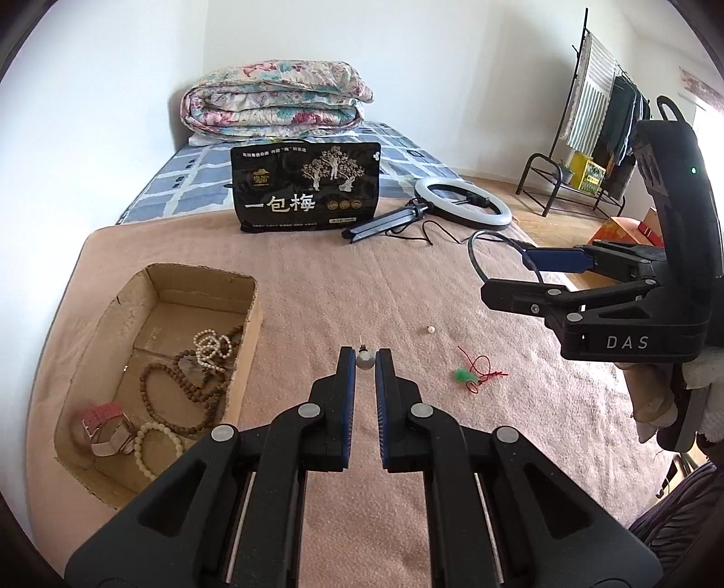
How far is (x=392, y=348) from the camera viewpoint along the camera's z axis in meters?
0.316

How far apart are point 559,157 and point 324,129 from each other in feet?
5.955

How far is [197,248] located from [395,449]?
44.1cm

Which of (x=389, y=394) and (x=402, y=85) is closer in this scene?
(x=389, y=394)

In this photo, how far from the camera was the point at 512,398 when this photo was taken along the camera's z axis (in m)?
0.276

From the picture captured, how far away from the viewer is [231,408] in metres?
0.188

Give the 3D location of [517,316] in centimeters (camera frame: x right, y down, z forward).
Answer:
(23.6, 4.8, 37.8)

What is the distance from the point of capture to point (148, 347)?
0.248 meters

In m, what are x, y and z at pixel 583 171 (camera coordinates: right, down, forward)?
(1.678, -0.866, 1.499)

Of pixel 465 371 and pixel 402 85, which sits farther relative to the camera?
pixel 402 85

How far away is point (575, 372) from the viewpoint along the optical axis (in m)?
0.308

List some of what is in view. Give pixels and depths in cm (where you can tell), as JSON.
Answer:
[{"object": "small grey pearl earring", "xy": [364, 360], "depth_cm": 12.2}, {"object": "folded quilt", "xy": [271, 104], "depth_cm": 84.2}, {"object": "clothes rack", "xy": [554, 205]}, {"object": "cardboard box", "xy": [246, 311]}, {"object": "ring light", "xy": [461, 201]}, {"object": "black snack bag", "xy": [307, 190], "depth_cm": 41.9}]

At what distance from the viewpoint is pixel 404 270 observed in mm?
423

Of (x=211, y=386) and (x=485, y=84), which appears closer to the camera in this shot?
(x=211, y=386)

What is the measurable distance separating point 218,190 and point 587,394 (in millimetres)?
811

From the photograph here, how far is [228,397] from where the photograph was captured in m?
0.181

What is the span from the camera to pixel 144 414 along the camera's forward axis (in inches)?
7.65

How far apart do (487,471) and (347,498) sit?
0.188m
